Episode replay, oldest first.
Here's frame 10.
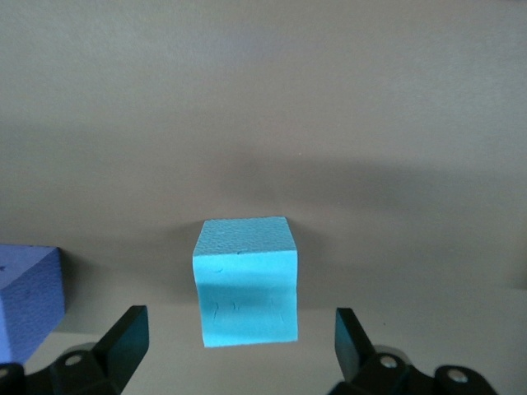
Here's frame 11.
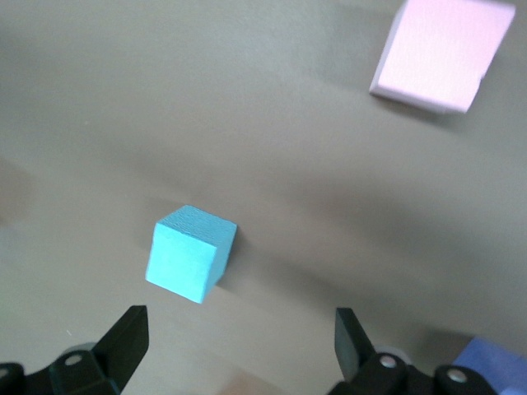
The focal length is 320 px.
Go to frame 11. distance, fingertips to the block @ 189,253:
135mm.
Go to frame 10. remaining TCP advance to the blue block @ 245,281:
20mm.
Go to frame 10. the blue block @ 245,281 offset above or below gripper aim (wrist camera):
10mm up.
